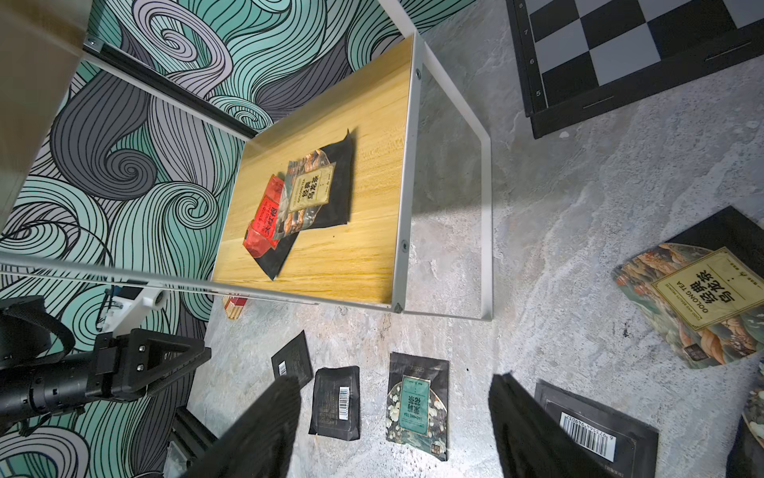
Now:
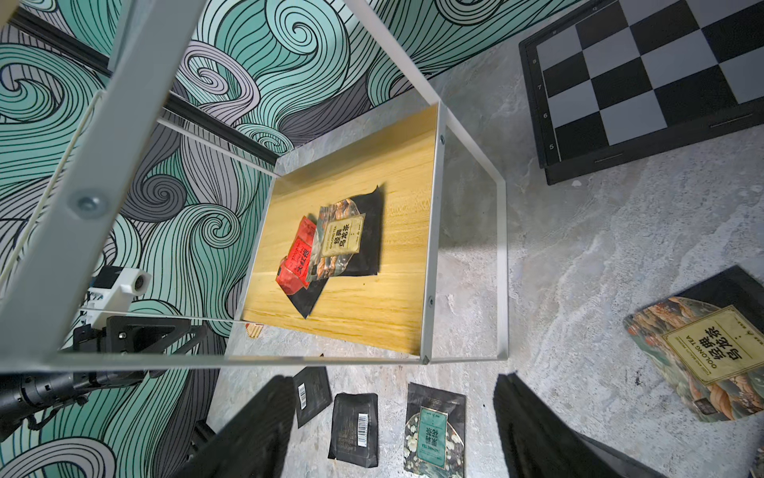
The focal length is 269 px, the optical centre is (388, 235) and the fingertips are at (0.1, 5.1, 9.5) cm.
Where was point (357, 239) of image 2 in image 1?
[327, 189]
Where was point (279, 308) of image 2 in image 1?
[248, 273]
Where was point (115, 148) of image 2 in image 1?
out of view
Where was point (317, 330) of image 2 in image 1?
[285, 291]
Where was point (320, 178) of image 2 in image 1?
[290, 134]
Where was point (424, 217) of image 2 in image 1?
[398, 156]
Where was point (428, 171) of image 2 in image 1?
[402, 107]
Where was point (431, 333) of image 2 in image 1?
[405, 280]
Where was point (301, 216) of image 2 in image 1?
[270, 176]
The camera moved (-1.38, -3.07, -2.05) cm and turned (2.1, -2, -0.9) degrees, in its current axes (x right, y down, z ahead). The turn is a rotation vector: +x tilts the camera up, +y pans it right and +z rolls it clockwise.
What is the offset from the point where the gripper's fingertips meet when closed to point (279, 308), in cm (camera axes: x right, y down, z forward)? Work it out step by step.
Same point in image 1: (248, 273)
Lens distortion: small, but non-square pixels can throw off triangulation
Depth ≈ 29.7 cm
Right of the camera ≈ -12.1 cm
Down from the camera ≈ 7.5 cm
From the fingertips = (right, down, depth) − fingertips = (-12.1, 7.5, 29.7) − (0.1, 5.1, 9.5) = (-12.2, 2.4, 20.2) cm
Between the fingers? no
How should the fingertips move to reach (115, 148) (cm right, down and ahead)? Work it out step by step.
Same point in image 1: out of view, so can't triangulate
Depth ≈ 7.8 cm
Right of the camera = (x − centre x) × depth / focal length = (115 − 388) × 7.8 / 269 = -7.9 cm
Down from the camera = (y − centre y) × depth / focal length = (148 − 235) × 7.8 / 269 = -2.5 cm
From the fingertips = (right, down, depth) − fingertips = (-7.9, -2.5, 7.8) − (0.1, 5.1, 9.5) = (-8.0, -7.6, -1.7) cm
Between the fingers? no
